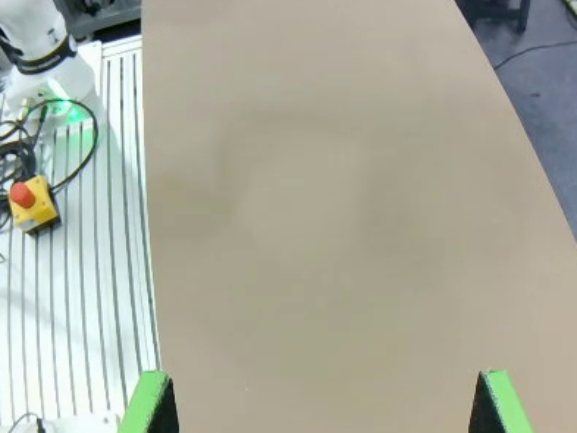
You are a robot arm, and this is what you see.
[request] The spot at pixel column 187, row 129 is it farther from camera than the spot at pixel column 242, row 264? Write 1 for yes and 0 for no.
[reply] 1
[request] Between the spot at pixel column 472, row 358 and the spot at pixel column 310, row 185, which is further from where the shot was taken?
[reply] the spot at pixel column 310, row 185
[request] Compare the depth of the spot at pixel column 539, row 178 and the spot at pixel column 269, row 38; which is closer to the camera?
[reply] the spot at pixel column 539, row 178
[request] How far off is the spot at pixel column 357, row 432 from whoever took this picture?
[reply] 59.6 cm
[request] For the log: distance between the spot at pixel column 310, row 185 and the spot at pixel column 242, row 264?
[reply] 15.3 cm
